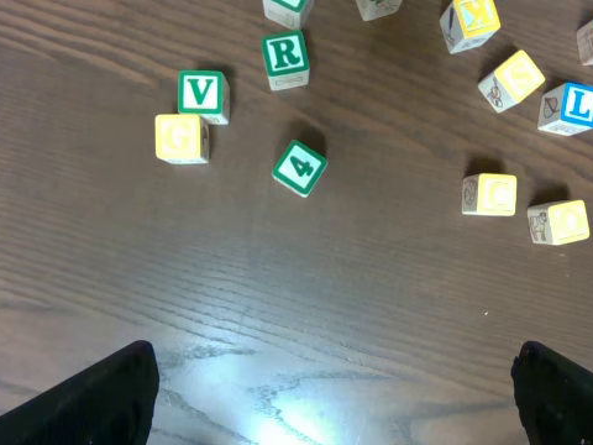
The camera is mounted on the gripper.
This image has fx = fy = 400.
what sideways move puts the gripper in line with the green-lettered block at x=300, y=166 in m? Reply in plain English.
In the left-right direction, the green-lettered block at x=300, y=166 is displaced from the claw by 0.022 m left.
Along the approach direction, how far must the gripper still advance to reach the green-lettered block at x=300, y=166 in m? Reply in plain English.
The approach depth from the fingertips to the green-lettered block at x=300, y=166 is about 0.201 m.
